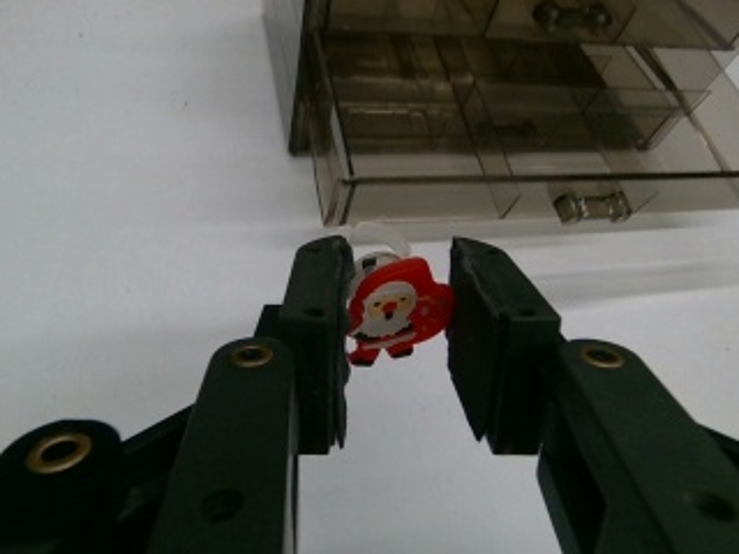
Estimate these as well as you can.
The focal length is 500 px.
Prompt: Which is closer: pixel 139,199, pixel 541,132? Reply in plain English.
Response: Pixel 139,199 is closer to the camera.

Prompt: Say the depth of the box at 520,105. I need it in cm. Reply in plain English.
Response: 25.5 cm from the camera.

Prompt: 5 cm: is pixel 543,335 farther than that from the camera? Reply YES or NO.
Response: YES

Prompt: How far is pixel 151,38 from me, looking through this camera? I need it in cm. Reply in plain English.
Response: Depth: 28.9 cm.

